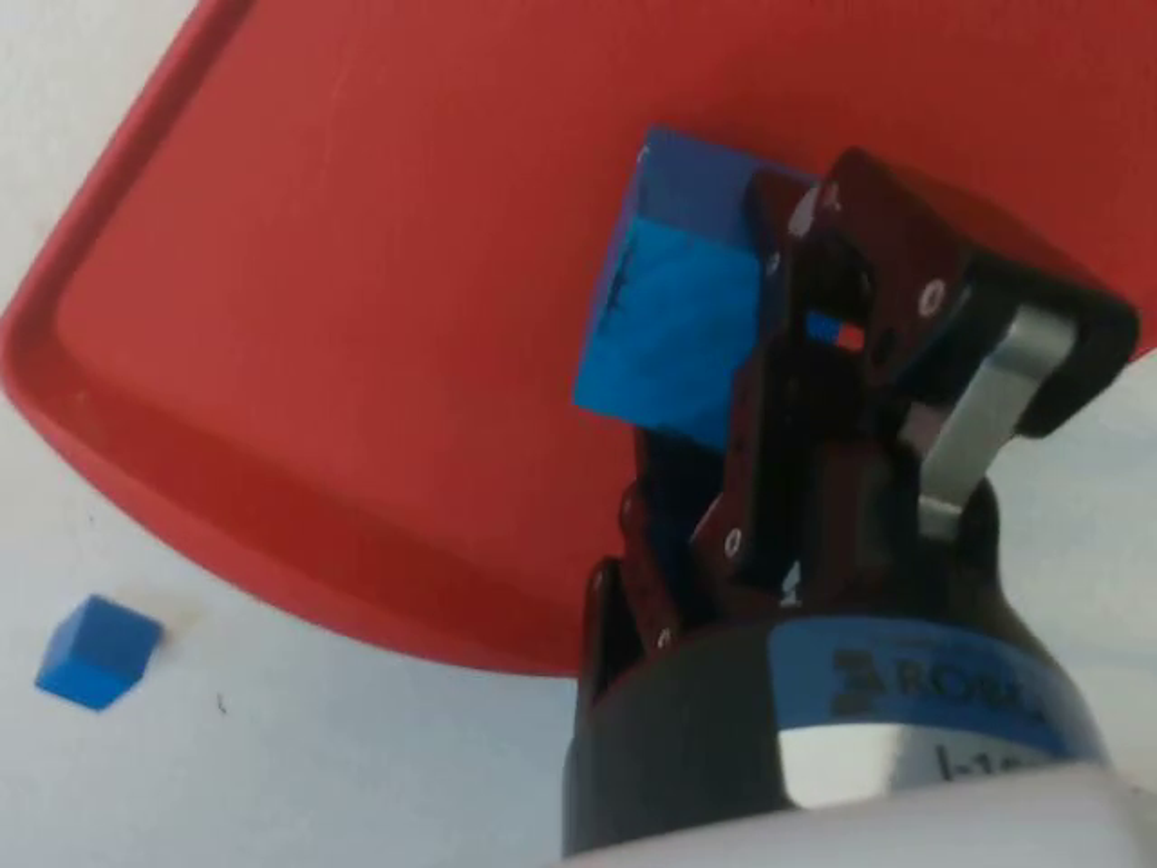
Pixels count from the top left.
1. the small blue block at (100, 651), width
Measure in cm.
~3.8 cm
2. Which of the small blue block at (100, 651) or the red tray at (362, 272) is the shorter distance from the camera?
the red tray
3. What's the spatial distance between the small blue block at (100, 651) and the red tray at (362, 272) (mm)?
~195 mm
